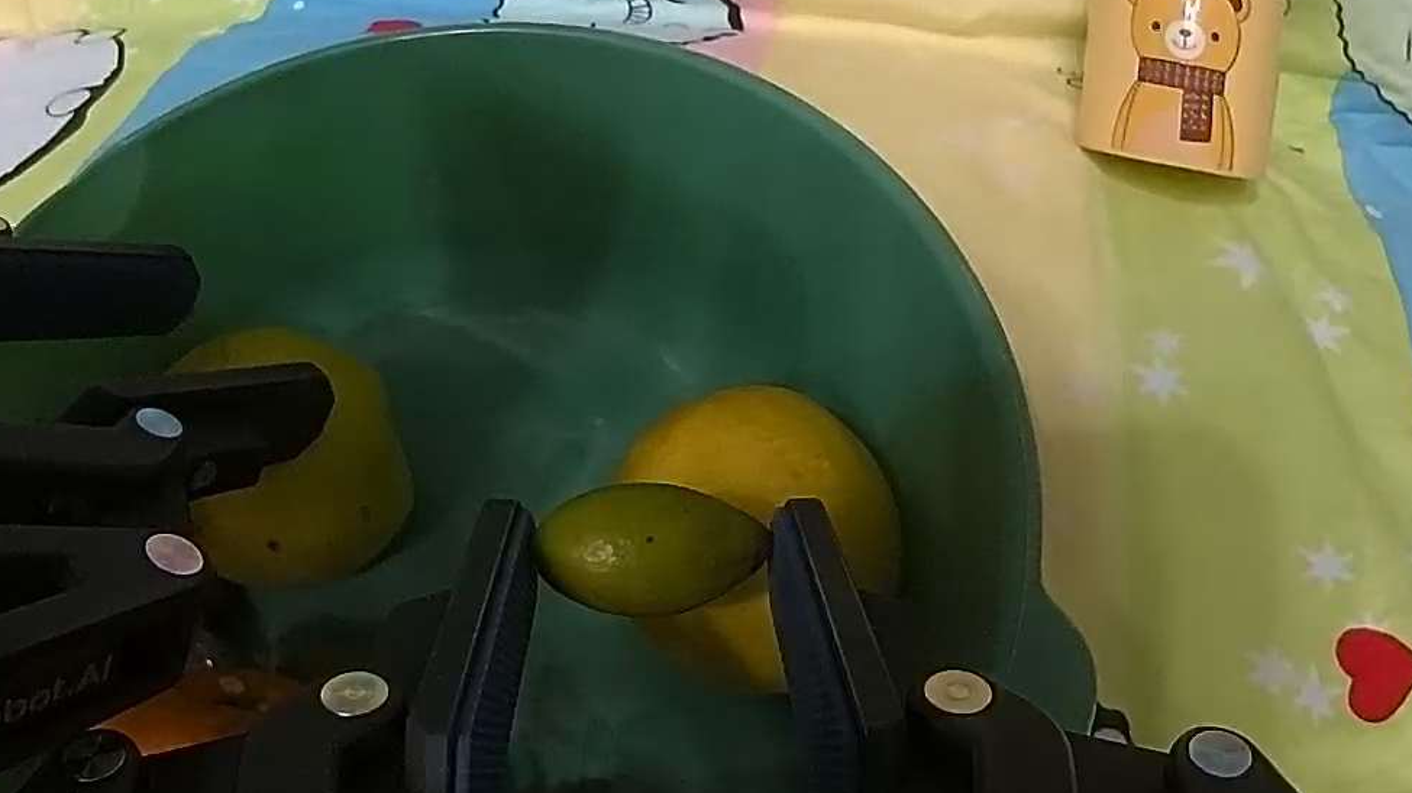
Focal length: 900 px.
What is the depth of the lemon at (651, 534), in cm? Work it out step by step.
Actual span: about 1.7 cm
Endpoints: (651, 484), (651, 614)
Apparent span = 614 - 484 = 130 px
Depth = focal length * actual span / apparent span = 900 * 1.7 / 130 = 11.8 cm
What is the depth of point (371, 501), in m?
0.167
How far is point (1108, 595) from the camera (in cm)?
17.4
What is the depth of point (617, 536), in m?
0.112
